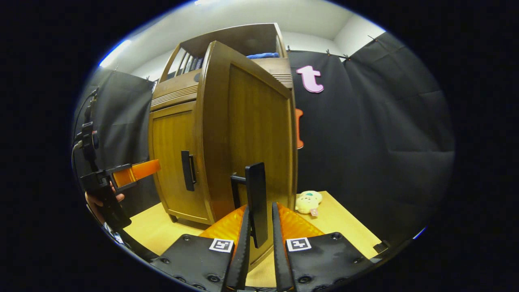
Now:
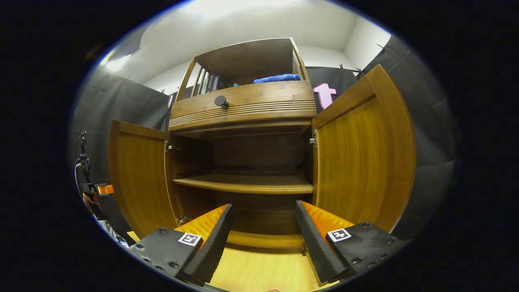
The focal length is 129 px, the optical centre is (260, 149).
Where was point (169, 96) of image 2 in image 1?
[154, 82]
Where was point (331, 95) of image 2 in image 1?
[315, 76]
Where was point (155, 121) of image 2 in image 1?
[139, 107]
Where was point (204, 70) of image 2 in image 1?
[188, 54]
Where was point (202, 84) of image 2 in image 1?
[185, 68]
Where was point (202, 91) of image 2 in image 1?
[184, 73]
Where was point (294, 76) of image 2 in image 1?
[273, 54]
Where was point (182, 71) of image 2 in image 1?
[167, 57]
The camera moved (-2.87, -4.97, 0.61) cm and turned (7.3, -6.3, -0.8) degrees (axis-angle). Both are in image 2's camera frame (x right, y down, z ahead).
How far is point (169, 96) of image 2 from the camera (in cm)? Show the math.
In image 1: (154, 82)
Lens distortion: too large to triangulate
Depth by eye ≈ 121.0 cm
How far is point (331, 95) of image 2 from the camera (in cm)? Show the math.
In image 1: (315, 76)
Lens distortion: too large to triangulate
Depth by eye ≈ 84.1 cm
